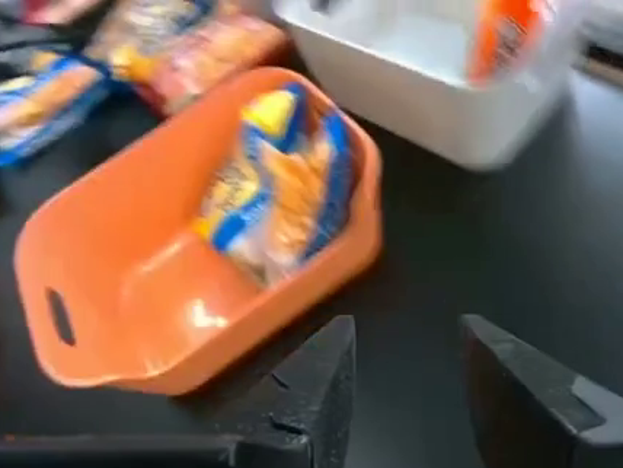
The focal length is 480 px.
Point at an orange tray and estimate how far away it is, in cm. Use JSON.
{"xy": [147, 312], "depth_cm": 32.9}
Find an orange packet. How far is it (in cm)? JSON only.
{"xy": [510, 28], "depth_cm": 23.7}
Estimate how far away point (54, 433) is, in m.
0.30
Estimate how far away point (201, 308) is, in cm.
31.9
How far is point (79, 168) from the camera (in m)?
0.44
